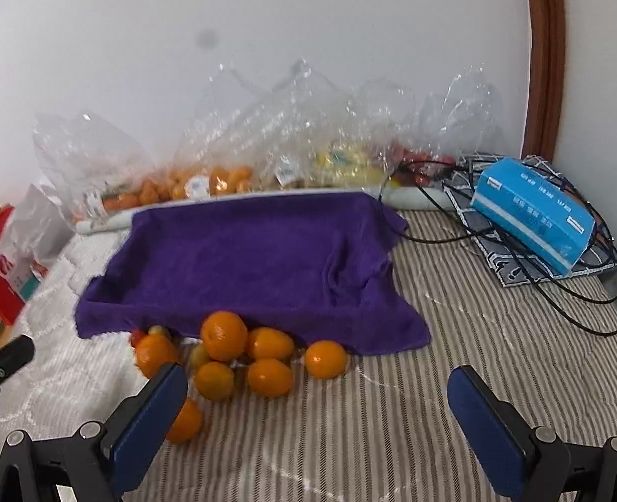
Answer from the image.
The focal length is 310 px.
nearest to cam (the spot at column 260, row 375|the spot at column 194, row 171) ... spot at column 260, row 375
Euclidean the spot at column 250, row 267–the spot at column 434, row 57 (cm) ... 47.2
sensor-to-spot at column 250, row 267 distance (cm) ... 35.9
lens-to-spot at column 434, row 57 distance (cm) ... 43.9
